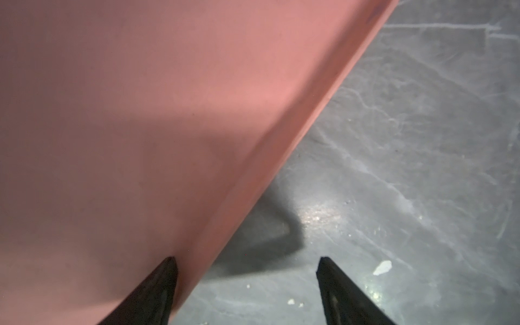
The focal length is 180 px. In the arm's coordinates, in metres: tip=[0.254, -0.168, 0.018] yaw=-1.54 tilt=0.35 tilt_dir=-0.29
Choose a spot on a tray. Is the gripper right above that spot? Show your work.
Tray: at (161, 102)
Going straight down, the gripper lands at: (246, 257)
Offset right in the image ≈ -0.039 m
Offset up in the image ≈ 0.078 m
Image right, in the arm's axes = (cos(yaw), sin(yaw)) = (cos(-1.54), sin(-1.54)) = (0.031, -1.000)
Image up, in the arm's axes = (-sin(yaw), cos(yaw)) = (1.000, 0.031)
Move = offset right * image right + offset up * image up = -0.039 * (0.031, -1.000) + 0.078 * (1.000, 0.031) = (0.077, 0.041) m
Goal = tip + move = (0.254, -0.168) + (0.077, 0.041) = (0.331, -0.127) m
Length of the move = sqrt(0.077^2 + 0.041^2) = 0.087 m
Lined up (within 0.02 m)? 0.087 >= 0.02, so no
